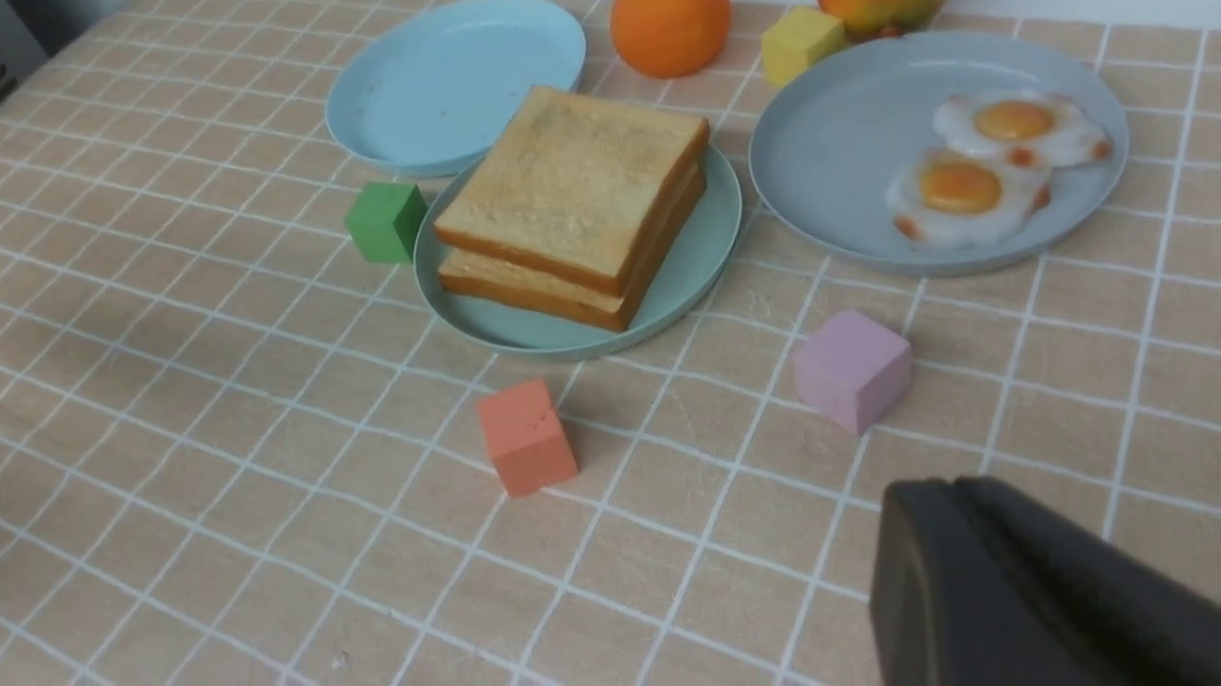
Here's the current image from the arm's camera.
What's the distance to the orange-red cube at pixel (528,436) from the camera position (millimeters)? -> Somewhere near 426 millimeters.
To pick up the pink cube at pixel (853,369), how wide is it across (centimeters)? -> The pink cube at pixel (853,369): about 4.8 centimeters.
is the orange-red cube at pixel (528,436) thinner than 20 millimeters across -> No.
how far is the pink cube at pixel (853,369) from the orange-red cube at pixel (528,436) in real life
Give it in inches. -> Around 5.6 inches.
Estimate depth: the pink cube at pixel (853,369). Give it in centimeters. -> 40.8 centimeters.
